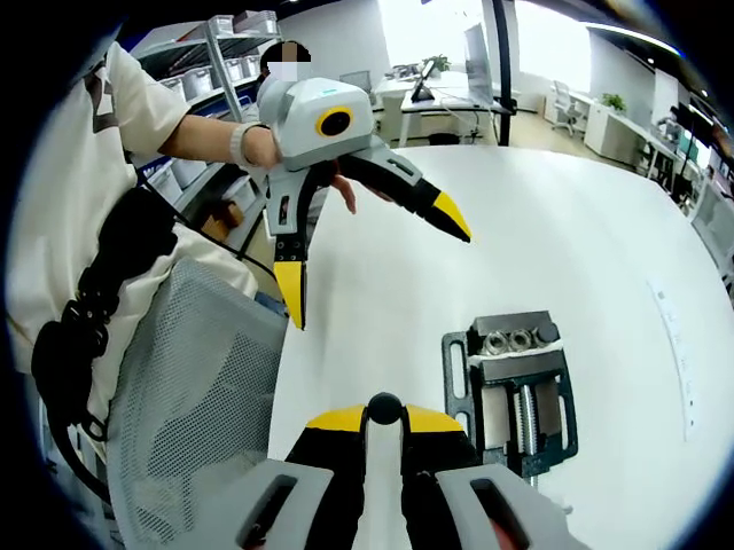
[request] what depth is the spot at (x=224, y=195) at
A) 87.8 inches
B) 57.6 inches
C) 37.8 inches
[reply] B
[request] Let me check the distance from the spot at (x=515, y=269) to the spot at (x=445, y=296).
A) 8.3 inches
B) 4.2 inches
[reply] B
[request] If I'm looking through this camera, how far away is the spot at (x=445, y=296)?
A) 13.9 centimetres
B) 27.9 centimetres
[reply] B
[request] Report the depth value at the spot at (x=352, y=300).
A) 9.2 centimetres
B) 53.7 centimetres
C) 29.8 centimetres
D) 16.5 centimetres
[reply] C
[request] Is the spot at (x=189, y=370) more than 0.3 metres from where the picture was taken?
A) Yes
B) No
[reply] B
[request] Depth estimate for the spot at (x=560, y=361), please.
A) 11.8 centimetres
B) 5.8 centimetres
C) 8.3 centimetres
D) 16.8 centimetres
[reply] D
